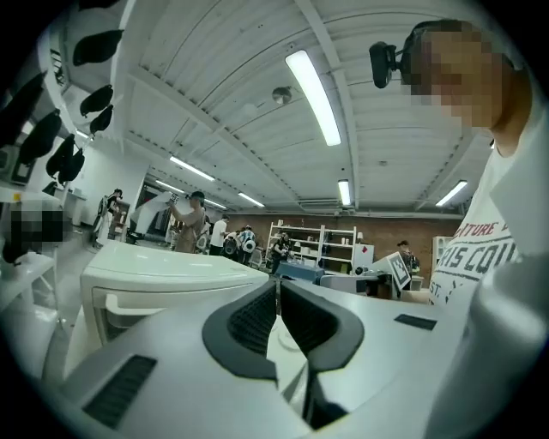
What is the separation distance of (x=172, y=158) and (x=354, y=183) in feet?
13.284

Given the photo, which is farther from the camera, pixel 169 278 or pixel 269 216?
pixel 269 216

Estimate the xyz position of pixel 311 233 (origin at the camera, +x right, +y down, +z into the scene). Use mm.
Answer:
(1244, 523, 4333)

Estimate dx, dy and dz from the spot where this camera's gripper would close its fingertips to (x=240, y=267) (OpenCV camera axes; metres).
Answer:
(-0.127, 0.113, 0.310)

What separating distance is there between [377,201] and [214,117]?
459.7 cm

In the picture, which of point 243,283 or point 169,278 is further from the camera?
point 243,283

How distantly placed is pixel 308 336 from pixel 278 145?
8.575 feet

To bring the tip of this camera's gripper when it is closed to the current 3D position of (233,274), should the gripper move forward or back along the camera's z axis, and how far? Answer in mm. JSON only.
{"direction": "forward", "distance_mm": 201}

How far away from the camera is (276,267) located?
2.661 meters

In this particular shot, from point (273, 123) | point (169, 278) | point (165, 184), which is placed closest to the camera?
point (169, 278)

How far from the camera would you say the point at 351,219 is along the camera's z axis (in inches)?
154.78

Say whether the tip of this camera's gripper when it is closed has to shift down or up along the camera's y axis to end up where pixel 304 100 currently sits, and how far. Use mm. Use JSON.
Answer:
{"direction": "up", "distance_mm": 1561}

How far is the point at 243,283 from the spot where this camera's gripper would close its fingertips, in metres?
0.243

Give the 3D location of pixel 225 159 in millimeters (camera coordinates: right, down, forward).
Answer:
(-1256, -1465, 2951)

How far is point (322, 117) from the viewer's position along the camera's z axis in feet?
3.829

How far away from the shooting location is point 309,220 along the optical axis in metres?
4.598

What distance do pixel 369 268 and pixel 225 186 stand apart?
4.796 m

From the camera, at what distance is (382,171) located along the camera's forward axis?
217.8cm

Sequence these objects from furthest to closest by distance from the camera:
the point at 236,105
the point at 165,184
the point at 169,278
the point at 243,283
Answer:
the point at 165,184
the point at 236,105
the point at 243,283
the point at 169,278

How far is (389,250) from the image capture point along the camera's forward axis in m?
3.097

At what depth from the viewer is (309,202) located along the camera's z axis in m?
4.319

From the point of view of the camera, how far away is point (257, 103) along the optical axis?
1.253m

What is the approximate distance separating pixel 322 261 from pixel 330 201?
1914mm

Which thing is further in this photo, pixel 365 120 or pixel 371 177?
pixel 371 177

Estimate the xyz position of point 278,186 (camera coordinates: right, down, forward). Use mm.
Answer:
(77, -880, 3485)

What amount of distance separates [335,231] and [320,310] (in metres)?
4.244

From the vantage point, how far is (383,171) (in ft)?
7.003
